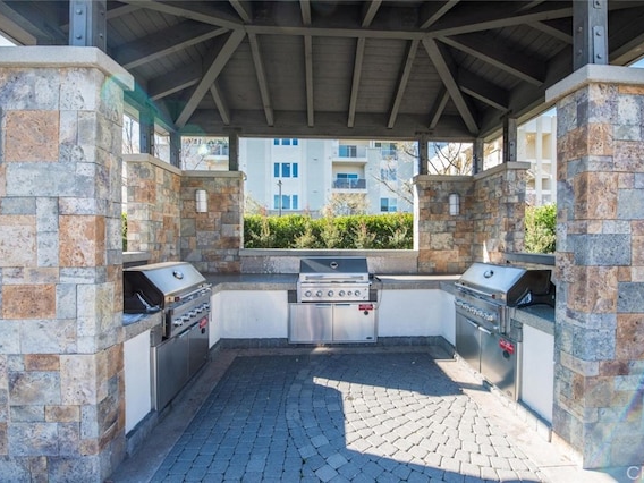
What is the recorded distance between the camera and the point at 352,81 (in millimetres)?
5238

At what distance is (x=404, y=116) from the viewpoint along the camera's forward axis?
5.99m

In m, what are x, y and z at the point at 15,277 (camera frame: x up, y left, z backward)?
(-0.23, 1.95, -2.20)

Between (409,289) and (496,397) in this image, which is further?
(409,289)

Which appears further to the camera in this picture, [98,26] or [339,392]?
[339,392]

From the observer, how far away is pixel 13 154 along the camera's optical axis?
7.16ft

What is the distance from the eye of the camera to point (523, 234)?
199 inches

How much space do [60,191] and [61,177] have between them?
87 mm

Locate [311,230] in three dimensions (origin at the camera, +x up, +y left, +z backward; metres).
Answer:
(0.23, 0.21, -7.15)

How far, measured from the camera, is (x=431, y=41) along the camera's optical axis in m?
4.27

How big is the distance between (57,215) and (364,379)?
125 inches

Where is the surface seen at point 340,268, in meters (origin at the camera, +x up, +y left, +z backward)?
(-0.37, -0.27, -4.75)

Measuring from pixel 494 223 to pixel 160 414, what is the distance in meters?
5.04

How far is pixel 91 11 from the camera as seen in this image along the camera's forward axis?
2.29 m

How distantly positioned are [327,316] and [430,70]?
4023 millimetres

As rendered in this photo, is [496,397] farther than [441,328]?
No

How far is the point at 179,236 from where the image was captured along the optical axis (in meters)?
5.80

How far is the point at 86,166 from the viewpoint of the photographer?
2.20 metres

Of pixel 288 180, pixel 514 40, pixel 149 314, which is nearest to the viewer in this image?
pixel 149 314

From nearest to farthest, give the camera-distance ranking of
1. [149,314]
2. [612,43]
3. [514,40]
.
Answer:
[149,314]
[612,43]
[514,40]

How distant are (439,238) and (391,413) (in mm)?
3621

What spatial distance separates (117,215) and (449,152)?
11.9 metres

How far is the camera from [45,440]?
223 cm
